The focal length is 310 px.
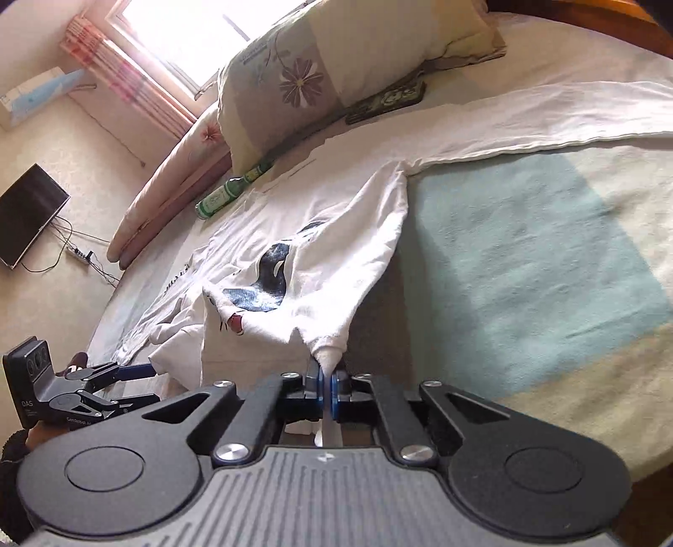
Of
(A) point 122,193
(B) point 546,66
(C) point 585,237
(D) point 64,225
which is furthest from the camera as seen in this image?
(A) point 122,193

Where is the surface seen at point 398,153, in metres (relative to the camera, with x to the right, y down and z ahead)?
(0.088, -0.166, 0.351)

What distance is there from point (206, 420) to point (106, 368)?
37.9 centimetres

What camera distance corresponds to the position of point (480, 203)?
0.232 m

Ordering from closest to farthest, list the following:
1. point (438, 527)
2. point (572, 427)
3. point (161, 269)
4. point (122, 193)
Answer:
point (438, 527)
point (572, 427)
point (161, 269)
point (122, 193)

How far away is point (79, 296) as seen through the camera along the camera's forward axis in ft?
5.351

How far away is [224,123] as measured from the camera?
2.229 feet

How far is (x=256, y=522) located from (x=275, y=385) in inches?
2.03

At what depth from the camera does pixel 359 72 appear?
49.1cm

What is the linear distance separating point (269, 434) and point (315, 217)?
1.123 feet

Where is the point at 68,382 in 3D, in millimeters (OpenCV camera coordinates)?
(-319, 115, 279)

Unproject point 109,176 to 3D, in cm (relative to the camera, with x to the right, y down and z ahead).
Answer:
(-183.0, -95.8, 207.2)

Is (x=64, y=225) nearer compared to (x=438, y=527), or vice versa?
(x=438, y=527)

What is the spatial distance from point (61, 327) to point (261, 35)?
196.6 centimetres

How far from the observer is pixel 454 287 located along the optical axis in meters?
0.211

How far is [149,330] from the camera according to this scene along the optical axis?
582mm

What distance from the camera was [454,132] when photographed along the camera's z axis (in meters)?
0.307

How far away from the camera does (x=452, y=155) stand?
28.1cm

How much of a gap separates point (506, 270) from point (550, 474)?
17.2 centimetres

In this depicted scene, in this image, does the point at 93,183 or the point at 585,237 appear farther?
the point at 93,183

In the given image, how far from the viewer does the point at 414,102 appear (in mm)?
438

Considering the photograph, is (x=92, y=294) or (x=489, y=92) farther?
(x=92, y=294)

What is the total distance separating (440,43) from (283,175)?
1.295ft
